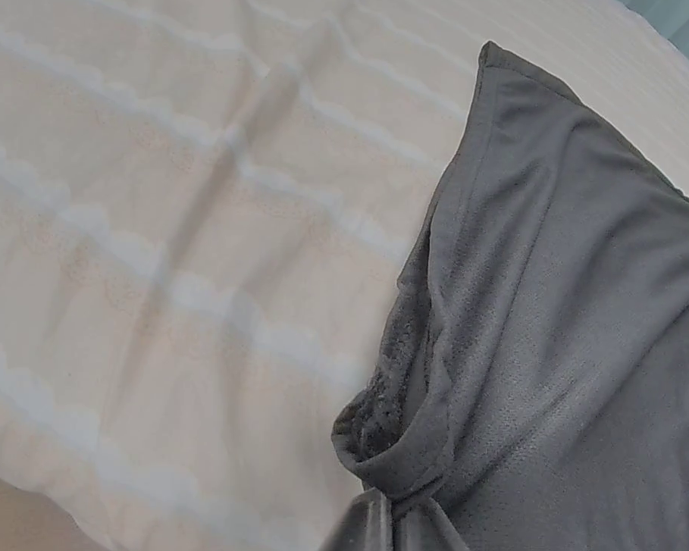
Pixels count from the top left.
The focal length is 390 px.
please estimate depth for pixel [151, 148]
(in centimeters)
approx. 19.7 centimeters
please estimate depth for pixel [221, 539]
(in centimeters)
approx. 13.2 centimeters
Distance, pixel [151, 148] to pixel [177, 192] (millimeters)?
approx. 34 millimeters
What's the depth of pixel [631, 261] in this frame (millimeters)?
approx. 250 millimeters
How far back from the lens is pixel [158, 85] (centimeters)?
approx. 21.9 centimeters
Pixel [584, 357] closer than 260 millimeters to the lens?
yes
